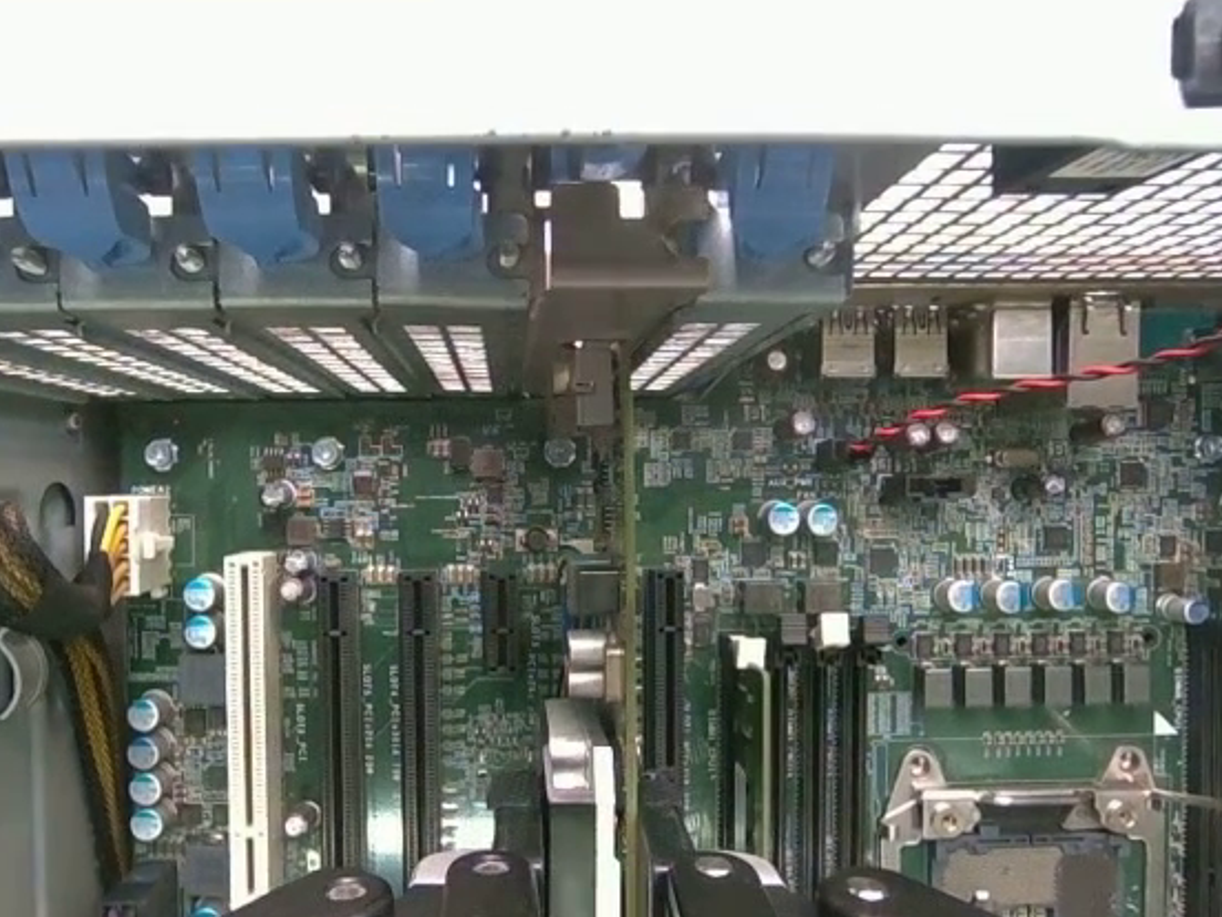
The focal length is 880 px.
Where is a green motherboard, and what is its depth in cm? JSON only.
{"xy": [454, 501], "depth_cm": 22.1}
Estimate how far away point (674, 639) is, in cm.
21.9
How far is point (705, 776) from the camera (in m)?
0.22
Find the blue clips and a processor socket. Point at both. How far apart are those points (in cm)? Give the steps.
Blue clips: at (255, 200), depth ≈ 9.9 cm
Processor socket: at (1028, 833), depth ≈ 22.4 cm
Gap across the image ≈ 19.9 cm
Depth gap = 22.4 - 9.9 = 12.5 cm
Distance = sqrt(gap across the image^2 + depth gap^2) = sqrt(19.9^2 + 12.5^2) = 23.5 cm
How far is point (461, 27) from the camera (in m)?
0.07
